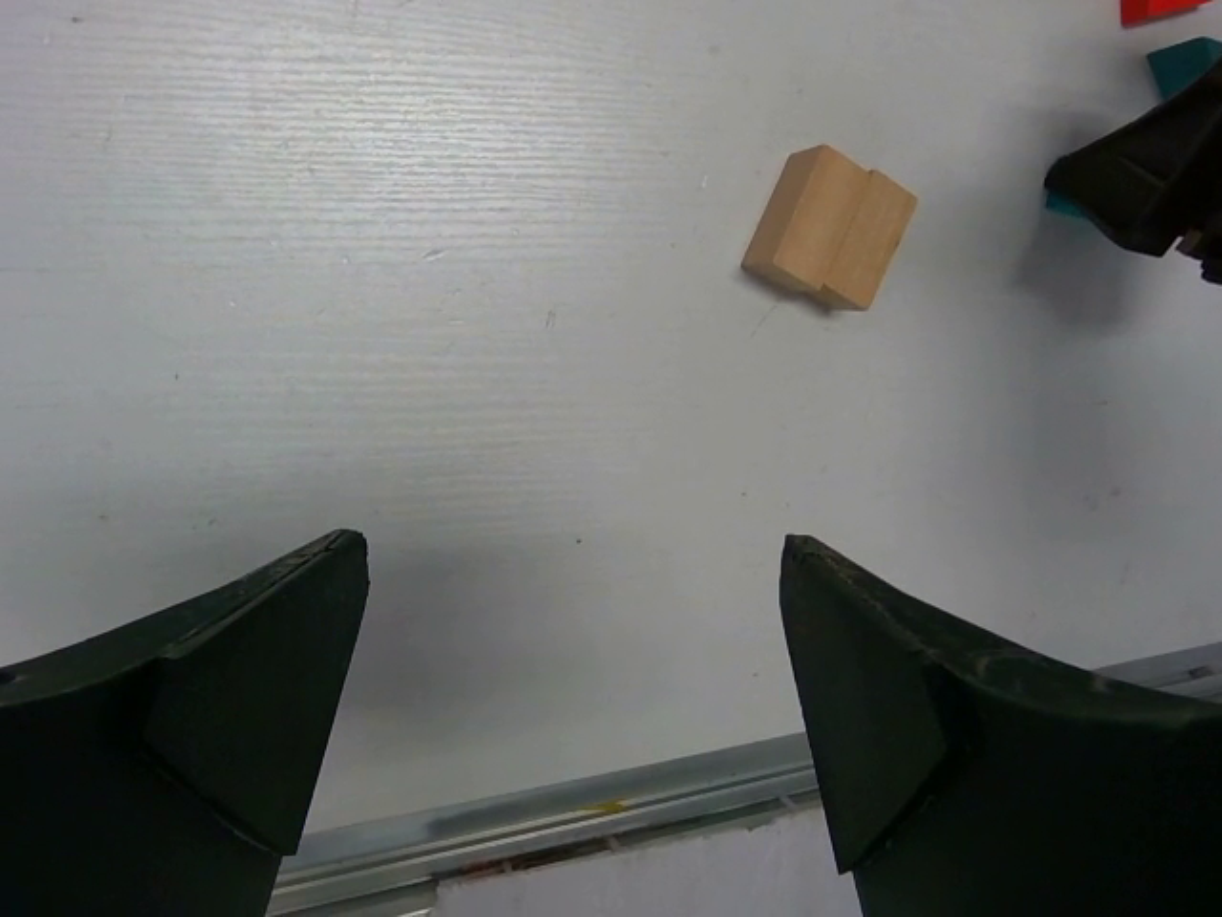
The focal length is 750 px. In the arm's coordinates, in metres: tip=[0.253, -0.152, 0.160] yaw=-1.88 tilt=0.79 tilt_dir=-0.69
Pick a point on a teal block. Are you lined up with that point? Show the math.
Teal block: pixel (1177, 65)
Spot straight below the gripper: (448, 449)
Gap right in the image ~ 0.341 m
Gap up in the image ~ 0.169 m
Image right, in the arm's axes = (cos(yaw), sin(yaw)) = (cos(-1.88), sin(-1.88)) = (-0.304, -0.953)
Image up, in the arm's axes = (-sin(yaw), cos(yaw)) = (0.953, -0.304)
Move = gap right * image right + gap up * image up = 0.341 * (-0.304, -0.953) + 0.169 * (0.953, -0.304) = (0.057, -0.376) m
Target = tip + move = (0.253, -0.152) + (0.057, -0.376) = (0.310, -0.528) m
Length of the move = sqrt(0.057**2 + (-0.376)**2) = 0.380 m
Lined up (within 0.02 m)? 0.380 >= 0.02, so no
